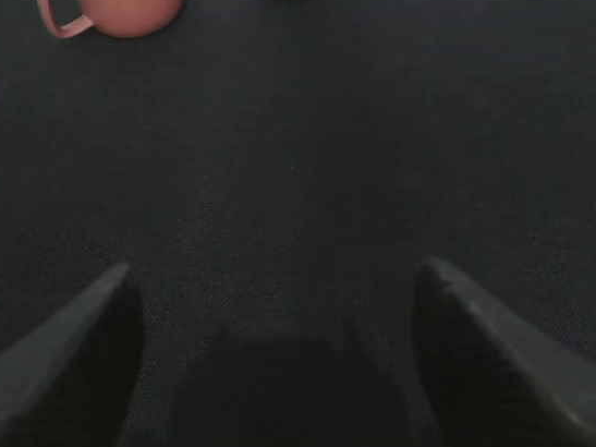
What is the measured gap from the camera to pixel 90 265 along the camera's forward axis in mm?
292

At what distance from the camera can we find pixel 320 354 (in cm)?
25.9

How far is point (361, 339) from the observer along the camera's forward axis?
0.262m

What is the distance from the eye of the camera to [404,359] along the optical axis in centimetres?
25.5

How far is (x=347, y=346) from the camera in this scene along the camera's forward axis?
0.260m

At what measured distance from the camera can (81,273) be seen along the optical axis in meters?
0.289

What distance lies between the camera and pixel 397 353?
10.13 inches

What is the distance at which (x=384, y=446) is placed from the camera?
0.773 ft

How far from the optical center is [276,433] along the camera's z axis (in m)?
0.241
